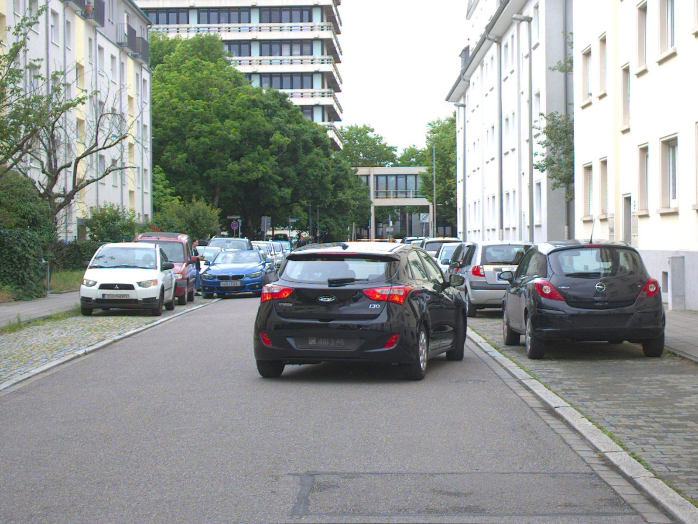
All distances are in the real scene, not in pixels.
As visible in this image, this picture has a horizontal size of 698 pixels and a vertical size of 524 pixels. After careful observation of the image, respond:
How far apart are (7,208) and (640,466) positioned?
109 ft

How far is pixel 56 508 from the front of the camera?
865cm

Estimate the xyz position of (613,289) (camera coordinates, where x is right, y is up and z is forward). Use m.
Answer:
(3.19, -0.33, 18.04)

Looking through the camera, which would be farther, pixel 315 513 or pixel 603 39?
pixel 603 39

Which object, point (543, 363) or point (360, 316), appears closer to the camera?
point (360, 316)

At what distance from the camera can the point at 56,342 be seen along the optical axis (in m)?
22.3

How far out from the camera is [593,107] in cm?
4106

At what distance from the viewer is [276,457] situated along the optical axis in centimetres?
1022

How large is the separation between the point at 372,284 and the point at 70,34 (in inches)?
2108

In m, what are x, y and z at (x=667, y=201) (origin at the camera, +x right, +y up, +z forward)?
(6.66, 1.27, 31.18)

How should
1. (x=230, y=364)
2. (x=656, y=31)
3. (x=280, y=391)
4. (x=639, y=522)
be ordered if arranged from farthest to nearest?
(x=656, y=31)
(x=230, y=364)
(x=280, y=391)
(x=639, y=522)

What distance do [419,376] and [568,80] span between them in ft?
115

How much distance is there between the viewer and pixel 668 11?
30923mm

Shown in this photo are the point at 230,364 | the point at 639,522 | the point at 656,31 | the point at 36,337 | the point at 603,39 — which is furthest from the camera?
the point at 603,39

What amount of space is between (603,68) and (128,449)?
3192 cm

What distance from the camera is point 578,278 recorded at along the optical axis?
1828cm

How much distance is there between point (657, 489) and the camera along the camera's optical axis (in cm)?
892

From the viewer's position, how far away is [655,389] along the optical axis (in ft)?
48.6

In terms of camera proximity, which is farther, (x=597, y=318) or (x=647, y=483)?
(x=597, y=318)

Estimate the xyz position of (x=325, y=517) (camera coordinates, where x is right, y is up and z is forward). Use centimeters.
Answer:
(-13, -137, 809)

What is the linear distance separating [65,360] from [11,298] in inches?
550

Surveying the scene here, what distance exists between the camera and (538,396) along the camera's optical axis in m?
14.2

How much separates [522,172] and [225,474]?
5237cm
